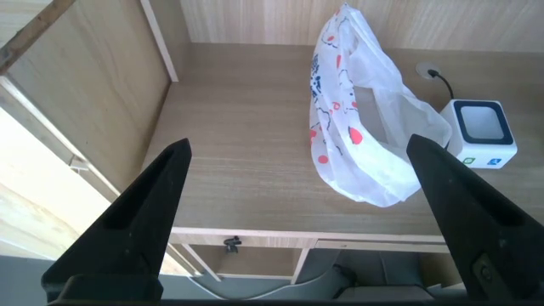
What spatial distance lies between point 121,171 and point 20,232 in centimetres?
43.5

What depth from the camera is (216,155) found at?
0.494m

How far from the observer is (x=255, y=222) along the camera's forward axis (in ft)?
1.401

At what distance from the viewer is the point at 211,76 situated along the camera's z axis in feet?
1.996

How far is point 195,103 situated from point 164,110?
0.060 m

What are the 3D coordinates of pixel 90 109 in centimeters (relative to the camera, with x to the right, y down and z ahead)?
(-23.8, -6.6, 37.7)

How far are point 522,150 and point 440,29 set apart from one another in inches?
11.77

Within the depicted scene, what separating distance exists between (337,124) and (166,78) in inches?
14.45

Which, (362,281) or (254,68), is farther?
(362,281)

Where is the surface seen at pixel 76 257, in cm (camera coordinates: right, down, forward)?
(-4.8, 2.4, 7.1)

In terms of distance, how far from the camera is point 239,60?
637 mm

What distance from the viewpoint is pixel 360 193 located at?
41.3 cm

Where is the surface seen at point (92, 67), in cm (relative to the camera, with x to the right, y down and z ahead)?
(-23.3, -12.0, 37.3)

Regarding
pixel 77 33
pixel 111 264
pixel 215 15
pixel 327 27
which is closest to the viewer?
pixel 111 264

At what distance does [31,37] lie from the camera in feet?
0.940

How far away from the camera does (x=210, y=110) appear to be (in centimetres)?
55.4

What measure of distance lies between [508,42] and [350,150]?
53.9 cm

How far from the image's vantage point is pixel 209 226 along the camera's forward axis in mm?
425

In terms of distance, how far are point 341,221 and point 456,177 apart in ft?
1.150

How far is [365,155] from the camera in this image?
40.4 cm

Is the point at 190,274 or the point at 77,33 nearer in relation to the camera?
the point at 77,33

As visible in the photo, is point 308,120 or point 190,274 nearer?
point 308,120

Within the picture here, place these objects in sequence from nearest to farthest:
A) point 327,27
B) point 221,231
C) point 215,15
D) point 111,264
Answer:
point 111,264 < point 221,231 < point 327,27 < point 215,15
